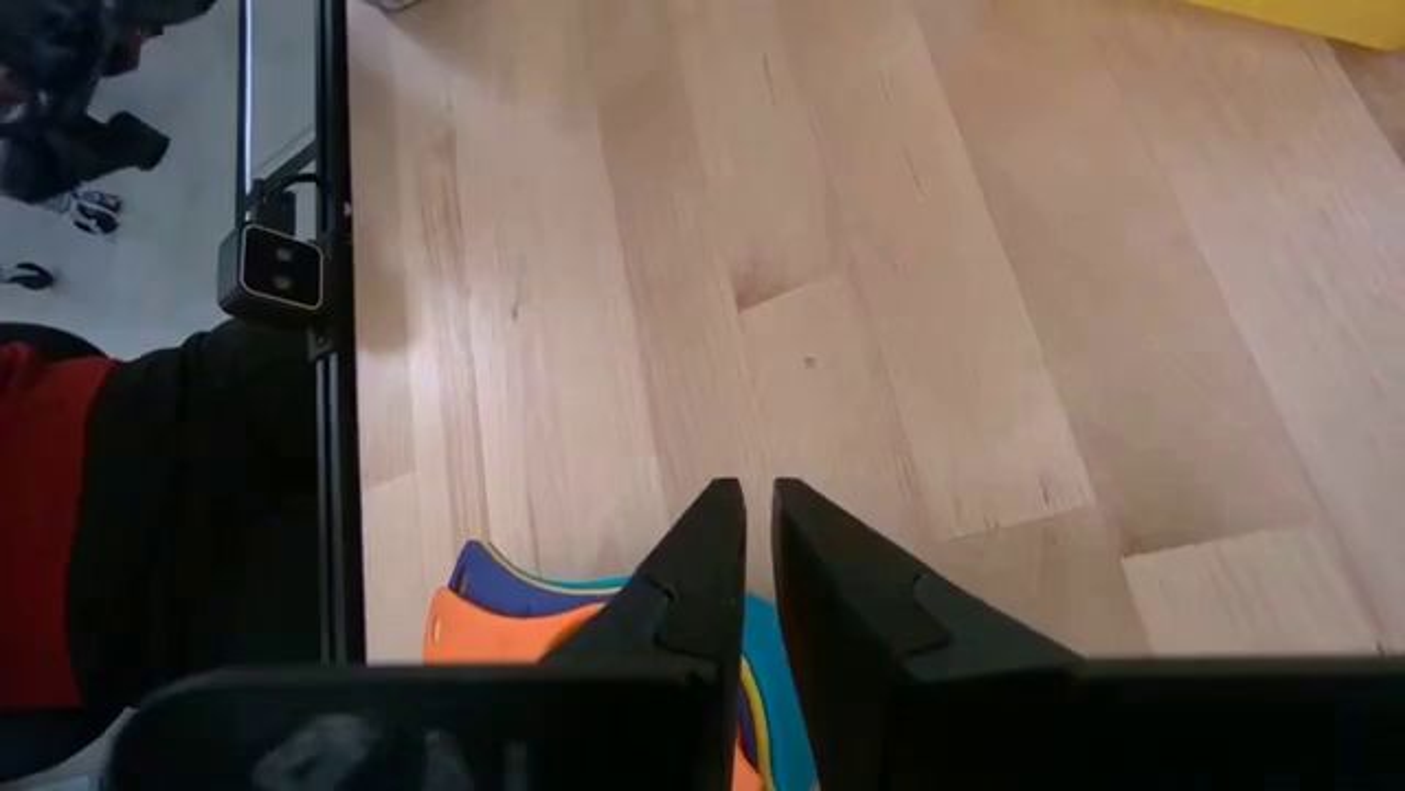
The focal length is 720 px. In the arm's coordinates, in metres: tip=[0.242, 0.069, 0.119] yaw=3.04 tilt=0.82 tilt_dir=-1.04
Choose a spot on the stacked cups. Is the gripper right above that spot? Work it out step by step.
Stacked cups: at (527, 616)
Spot straight below the gripper: (970, 551)
Offset right in the image ≈ -0.115 m
Offset up in the image ≈ -0.019 m
Image right, in the arm's axes = (cos(yaw), sin(yaw)) = (cos(3.04), sin(3.04)) = (-0.995, 0.101)
Image up, in the arm's axes = (-sin(yaw), cos(yaw)) = (-0.101, -0.995)
Move = offset right × image right + offset up × image up = -0.115 × (-0.995, 0.101) + (-0.019) × (-0.101, -0.995) = (0.116, 0.007) m
Target = tip + move = (0.242, 0.069) + (0.116, 0.007) = (0.358, 0.076) m
Distance to move = √(0.116² + 0.007²) = 0.116 m
Lined up (within 0.02 m)? 0.116 ≥ 0.02, so no
